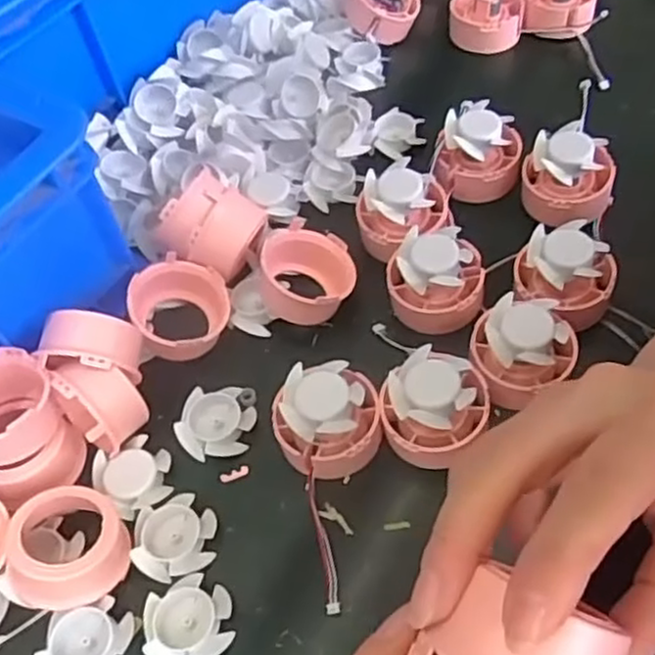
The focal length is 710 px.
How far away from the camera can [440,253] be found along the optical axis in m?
0.385

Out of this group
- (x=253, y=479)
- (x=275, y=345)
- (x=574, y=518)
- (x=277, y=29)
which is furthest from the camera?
(x=277, y=29)

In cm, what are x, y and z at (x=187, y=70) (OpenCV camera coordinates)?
(-9.4, -17.4, 50.5)

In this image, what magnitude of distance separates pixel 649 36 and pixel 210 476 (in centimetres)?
44.4

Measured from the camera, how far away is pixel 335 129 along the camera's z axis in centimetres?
46.9

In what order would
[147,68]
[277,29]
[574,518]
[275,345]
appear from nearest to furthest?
[574,518], [275,345], [277,29], [147,68]

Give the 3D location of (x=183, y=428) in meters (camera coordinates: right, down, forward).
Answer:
(-0.074, 0.053, 0.373)

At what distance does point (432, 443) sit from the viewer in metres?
0.344

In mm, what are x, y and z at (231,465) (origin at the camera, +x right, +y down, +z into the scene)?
(-49, 72, 371)

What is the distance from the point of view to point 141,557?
1.110 ft

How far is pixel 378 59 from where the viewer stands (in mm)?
535

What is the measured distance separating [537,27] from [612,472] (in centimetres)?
44.6

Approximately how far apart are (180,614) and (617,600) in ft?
0.679

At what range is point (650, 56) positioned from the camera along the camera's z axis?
513mm

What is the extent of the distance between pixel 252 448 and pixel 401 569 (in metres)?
0.102

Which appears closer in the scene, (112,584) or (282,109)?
(112,584)

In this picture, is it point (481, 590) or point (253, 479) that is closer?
point (481, 590)

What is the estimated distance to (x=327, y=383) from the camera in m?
0.347

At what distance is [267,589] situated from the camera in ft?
1.097

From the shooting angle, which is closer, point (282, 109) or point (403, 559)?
point (403, 559)

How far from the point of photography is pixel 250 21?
513 mm

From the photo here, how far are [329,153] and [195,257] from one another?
0.382ft

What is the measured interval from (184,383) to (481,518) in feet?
0.799
